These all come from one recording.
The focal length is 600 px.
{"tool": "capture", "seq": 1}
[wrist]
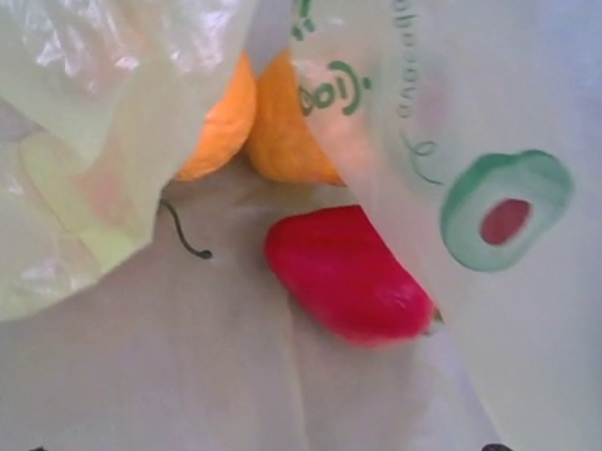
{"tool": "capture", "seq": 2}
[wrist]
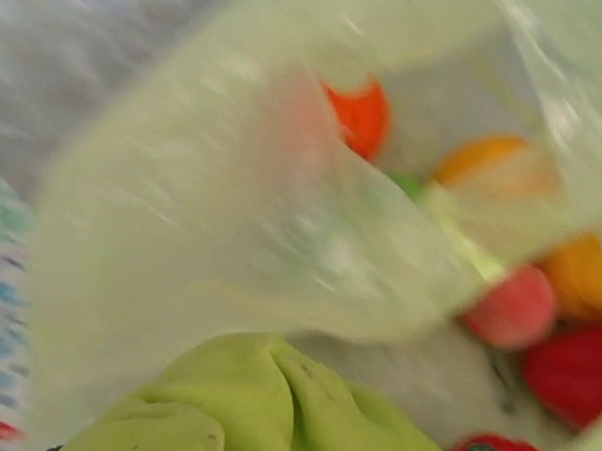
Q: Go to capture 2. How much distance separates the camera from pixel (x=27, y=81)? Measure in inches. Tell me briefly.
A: Maybe 11.6 inches.
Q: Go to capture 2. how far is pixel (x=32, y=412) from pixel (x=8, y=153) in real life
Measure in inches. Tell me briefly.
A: The distance is about 4.9 inches.
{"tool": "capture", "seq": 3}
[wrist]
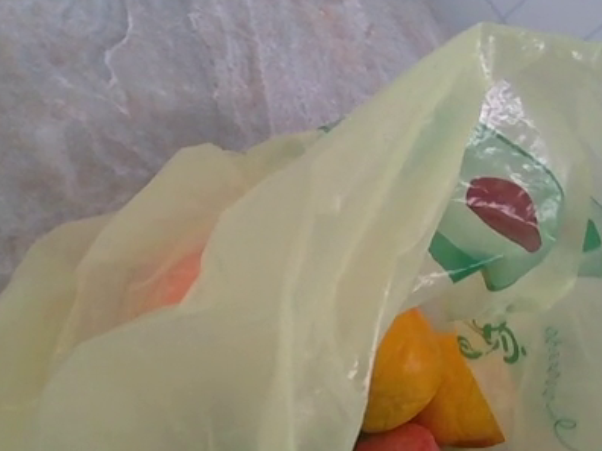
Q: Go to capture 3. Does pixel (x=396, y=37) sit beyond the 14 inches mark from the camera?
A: Yes.
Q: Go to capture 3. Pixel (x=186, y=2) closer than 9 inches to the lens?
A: No.
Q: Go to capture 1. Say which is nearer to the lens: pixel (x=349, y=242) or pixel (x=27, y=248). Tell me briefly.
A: Pixel (x=27, y=248) is nearer the lens.
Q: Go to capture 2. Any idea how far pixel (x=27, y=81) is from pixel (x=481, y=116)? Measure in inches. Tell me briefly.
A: I get 10.7 inches.
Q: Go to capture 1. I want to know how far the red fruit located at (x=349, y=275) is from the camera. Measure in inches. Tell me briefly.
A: Close to 9.3 inches.
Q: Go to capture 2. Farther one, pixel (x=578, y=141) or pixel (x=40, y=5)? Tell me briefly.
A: It would be pixel (x=40, y=5).
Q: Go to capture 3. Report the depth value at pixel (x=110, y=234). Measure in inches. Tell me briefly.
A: It's 10.5 inches away.
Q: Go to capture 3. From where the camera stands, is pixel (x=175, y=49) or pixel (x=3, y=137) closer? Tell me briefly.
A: Pixel (x=3, y=137) is closer to the camera.
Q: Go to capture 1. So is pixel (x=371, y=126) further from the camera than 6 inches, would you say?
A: Yes.
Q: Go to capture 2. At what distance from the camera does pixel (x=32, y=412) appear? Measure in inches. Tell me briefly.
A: About 8.1 inches from the camera.
